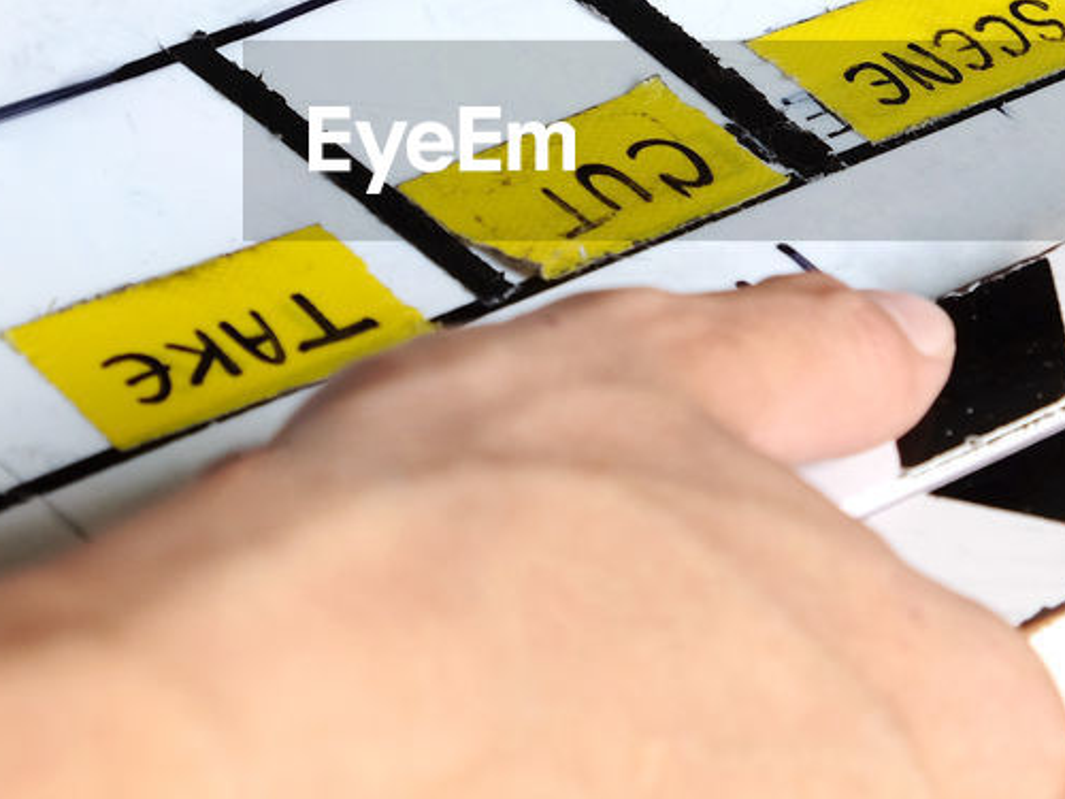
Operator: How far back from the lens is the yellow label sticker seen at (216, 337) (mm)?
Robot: It's 510 millimeters away.
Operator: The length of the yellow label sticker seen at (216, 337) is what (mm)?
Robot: About 49 millimeters, I think.
